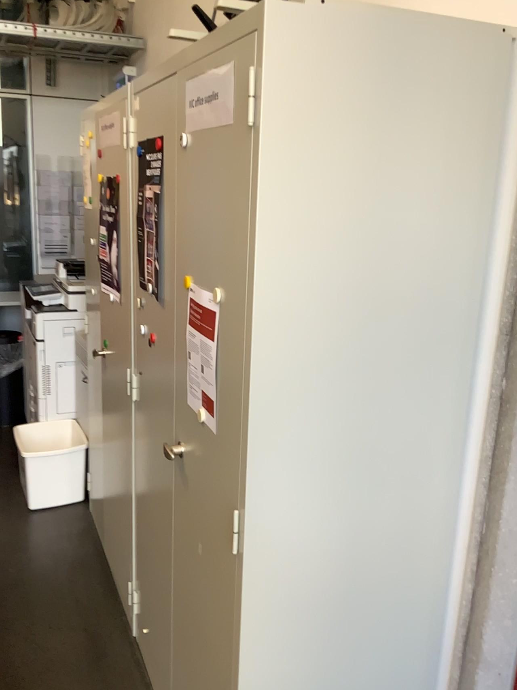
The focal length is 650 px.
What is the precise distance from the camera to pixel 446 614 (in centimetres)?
149

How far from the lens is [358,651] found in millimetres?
1422

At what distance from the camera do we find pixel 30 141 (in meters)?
4.53

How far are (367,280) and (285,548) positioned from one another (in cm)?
54

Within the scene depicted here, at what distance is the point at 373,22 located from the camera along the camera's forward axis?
1.09m

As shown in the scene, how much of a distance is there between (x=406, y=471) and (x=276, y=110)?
0.76 meters

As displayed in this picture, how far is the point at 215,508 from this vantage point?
1.38 metres

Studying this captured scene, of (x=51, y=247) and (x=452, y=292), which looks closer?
(x=452, y=292)

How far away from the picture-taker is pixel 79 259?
4.80 meters

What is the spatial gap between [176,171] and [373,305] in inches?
24.4

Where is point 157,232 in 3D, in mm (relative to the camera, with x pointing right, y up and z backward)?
(-273, 306, -1741)

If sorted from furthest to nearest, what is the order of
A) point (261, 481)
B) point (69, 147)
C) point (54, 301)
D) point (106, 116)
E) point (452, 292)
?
point (69, 147), point (54, 301), point (106, 116), point (452, 292), point (261, 481)

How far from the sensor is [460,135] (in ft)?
3.96

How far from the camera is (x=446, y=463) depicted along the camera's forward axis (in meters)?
1.39

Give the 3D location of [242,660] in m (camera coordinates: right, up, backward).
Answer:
(-0.03, -0.63, -1.31)

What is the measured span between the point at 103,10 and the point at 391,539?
3.49 meters

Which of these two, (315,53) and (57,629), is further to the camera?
(57,629)

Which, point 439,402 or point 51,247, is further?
point 51,247

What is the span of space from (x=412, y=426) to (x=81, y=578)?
186 cm

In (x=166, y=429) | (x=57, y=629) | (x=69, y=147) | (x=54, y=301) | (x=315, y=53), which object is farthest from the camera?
(x=69, y=147)

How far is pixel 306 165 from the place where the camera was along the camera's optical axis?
110 centimetres

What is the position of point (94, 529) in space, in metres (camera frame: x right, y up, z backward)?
(-0.76, -0.85, -2.96)

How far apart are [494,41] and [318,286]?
0.56 metres
